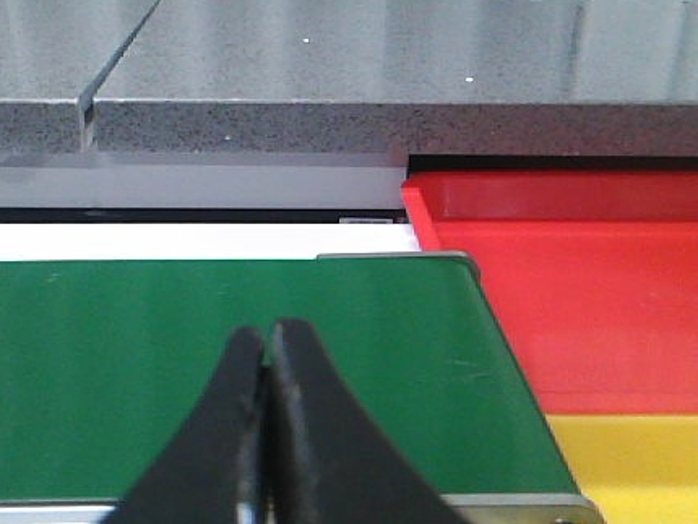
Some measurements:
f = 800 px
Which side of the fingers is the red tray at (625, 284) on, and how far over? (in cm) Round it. right: 22 cm
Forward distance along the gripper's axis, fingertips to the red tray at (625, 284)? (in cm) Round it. approximately 34 cm
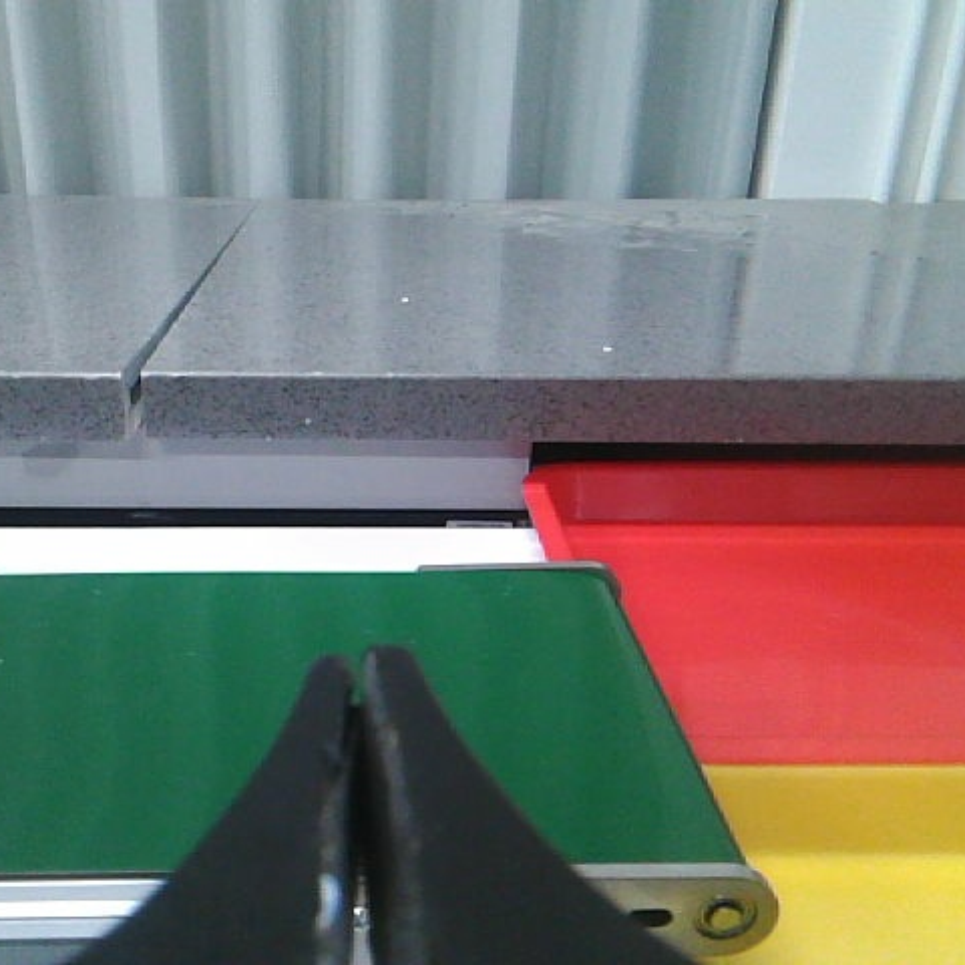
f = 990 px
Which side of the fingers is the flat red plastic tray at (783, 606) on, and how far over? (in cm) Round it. right: 20 cm
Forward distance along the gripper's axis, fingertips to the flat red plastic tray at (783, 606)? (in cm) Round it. approximately 34 cm
